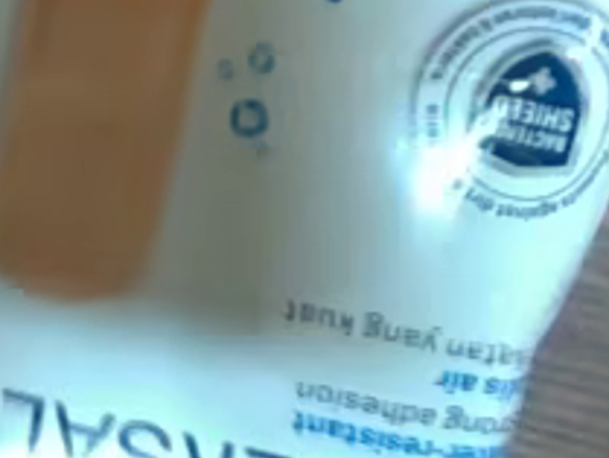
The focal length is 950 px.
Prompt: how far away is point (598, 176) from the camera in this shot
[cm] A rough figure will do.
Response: 11 centimeters.

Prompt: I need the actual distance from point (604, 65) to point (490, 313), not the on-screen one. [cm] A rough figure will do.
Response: 3 centimeters.

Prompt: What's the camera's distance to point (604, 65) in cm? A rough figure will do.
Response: 10 centimeters.

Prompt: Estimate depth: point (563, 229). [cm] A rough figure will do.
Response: 11 centimeters.

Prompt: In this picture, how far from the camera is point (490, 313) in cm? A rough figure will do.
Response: 11 centimeters.

